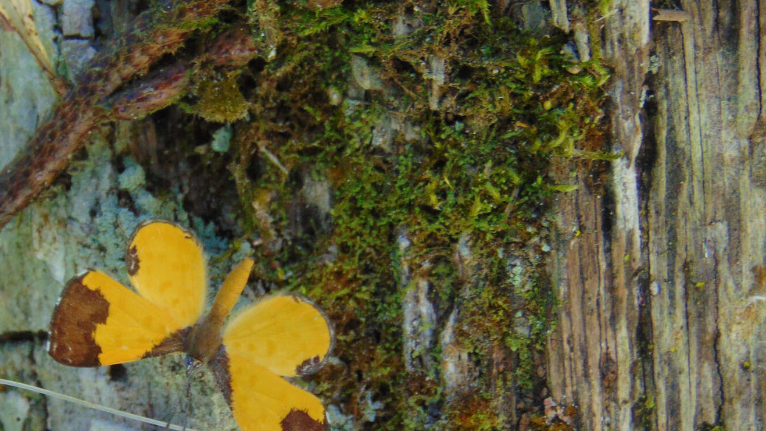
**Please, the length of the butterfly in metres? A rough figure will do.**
0.03 metres

